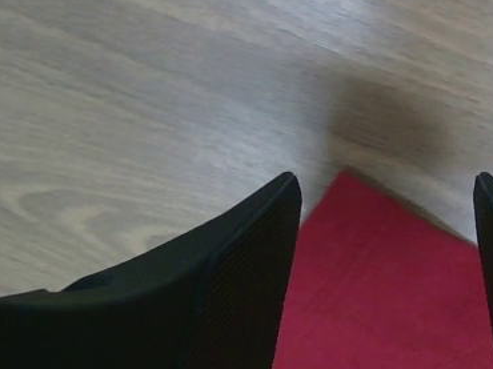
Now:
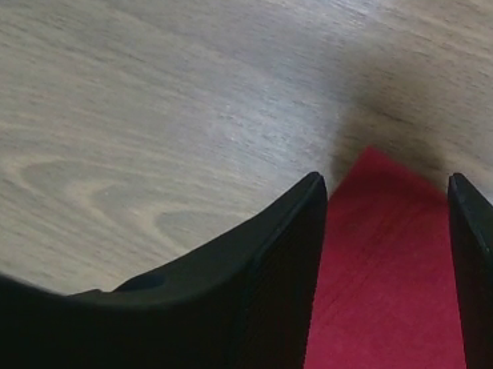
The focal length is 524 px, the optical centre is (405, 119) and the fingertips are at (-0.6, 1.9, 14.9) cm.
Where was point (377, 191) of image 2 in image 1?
[350, 211]
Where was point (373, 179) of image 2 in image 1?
[347, 199]
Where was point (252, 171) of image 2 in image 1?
[235, 195]
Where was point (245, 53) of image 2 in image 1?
[229, 88]
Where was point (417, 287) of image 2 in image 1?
[392, 299]
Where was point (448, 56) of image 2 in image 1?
[411, 89]
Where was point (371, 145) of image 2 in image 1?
[343, 170]
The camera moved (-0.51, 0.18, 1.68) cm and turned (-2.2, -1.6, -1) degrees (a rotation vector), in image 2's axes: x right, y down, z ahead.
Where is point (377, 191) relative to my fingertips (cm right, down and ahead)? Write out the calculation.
Match in image 1: (350, 211)
Lens distortion: small
Corrected for the turn = (350, 211) rotated by (2.2, 1.6, 1) degrees = (364, 189)
Disparity in x = 364 - 377 = -13 px
Pixels from centre = 364 - 405 = -41 px
Depth = (focal length * move right - pixels from centre * move ahead) / disparity = (524 * (-0.51) - (-41) * 1.68) / (-13) = (-267.24 - (-68.88)) / (-13) = -198.36 / (-13) = 15.3 cm
Right of the camera = (x - centre x) * depth / focal length = (377 - 405) * 15.3 / 524 = -0.8 cm
Down from the camera = (y - centre y) * depth / focal length = (191 - 119) * 15.3 / 524 = 2.1 cm
Offset = (right, down, depth) - fingertips = (-0.8, 2.1, 15.3) - (-0.6, 1.9, 14.9) = (-0.2, 0.2, 0.4) cm
If I closed now, would that point be between the fingertips? yes
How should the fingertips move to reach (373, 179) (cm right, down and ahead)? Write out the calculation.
Match in image 1: (347, 199)
Lens distortion: small
Corrected for the turn = (347, 199) rotated by (2.2, 1.6, 1) degrees = (361, 177)
Disparity in x = 361 - 373 = -12 px
Pixels from centre = 361 - 405 = -44 px
Depth = (focal length * move right - pixels from centre * move ahead) / disparity = (524 * (-0.51) - (-44) * 1.68) / (-12) = (-267.24 - (-73.92)) / (-12) = -193.32 / (-12) = 16.1 cm
Right of the camera = (x - centre x) * depth / focal length = (373 - 405) * 16.1 / 524 = -1.0 cm
Down from the camera = (y - centre y) * depth / focal length = (179 - 119) * 16.1 / 524 = 1.8 cm
Offset = (right, down, depth) - fingertips = (-1.0, 1.8, 16.1) - (-0.6, 1.9, 14.9) = (-0.4, -0.1, 1.2) cm
If I closed now, would that point be between the fingertips? maybe
